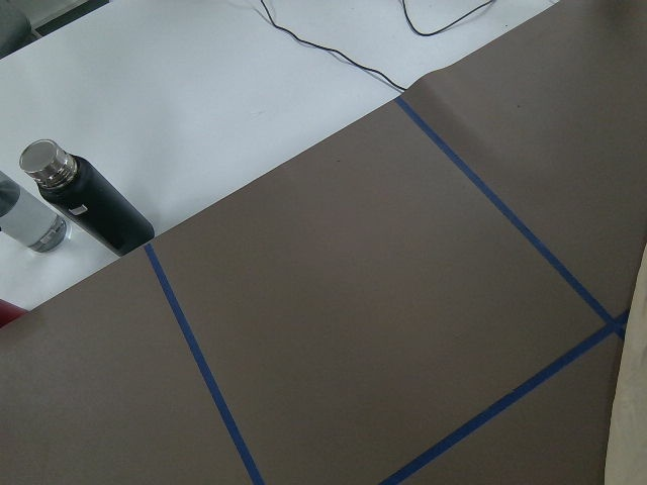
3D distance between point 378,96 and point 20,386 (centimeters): 67.6
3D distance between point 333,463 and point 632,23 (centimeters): 71.9
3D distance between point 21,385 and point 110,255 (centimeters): 23.6
